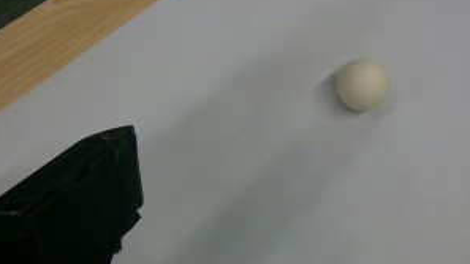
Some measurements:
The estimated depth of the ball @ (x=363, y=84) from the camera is 24.8 cm.
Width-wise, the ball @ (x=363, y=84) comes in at 4.1 cm.
